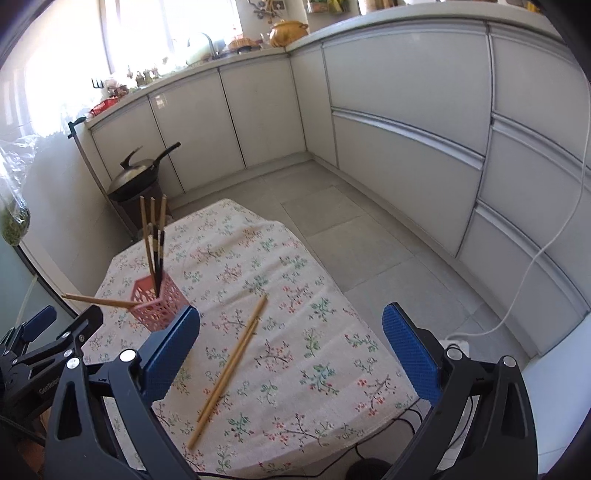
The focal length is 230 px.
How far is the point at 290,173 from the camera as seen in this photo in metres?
1.355

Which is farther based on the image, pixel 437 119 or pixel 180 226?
pixel 180 226

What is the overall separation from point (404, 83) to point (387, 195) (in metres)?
0.434

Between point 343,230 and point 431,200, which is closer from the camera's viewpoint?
point 431,200

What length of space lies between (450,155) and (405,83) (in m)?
0.237

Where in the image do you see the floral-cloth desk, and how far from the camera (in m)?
(303, 355), 0.294 m

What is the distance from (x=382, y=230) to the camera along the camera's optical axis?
0.838m

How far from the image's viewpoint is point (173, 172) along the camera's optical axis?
1.148 metres

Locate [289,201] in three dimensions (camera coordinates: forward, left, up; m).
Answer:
(1.109, 0.013, 0.212)

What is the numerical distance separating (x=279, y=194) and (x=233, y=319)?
0.914m

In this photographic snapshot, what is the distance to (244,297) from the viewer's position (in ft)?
1.274

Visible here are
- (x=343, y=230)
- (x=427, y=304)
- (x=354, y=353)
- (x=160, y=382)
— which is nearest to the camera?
(x=160, y=382)

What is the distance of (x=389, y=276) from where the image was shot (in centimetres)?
67.4

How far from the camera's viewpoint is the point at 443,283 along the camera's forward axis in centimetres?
60.2

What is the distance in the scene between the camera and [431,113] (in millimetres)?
432

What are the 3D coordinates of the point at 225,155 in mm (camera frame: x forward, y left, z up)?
(1217, 385, 517)

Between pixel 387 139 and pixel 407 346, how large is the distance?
0.749 metres

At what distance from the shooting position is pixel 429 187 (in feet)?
1.869
